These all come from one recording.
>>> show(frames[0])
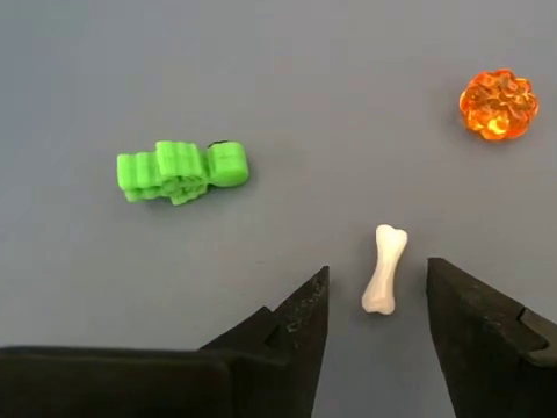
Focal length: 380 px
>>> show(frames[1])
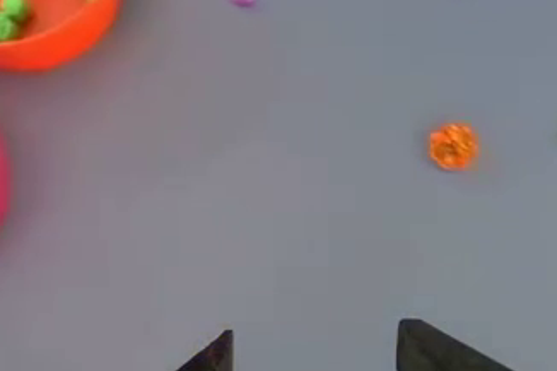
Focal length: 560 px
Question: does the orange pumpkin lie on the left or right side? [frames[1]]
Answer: Right.

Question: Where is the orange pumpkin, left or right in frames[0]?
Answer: Right.

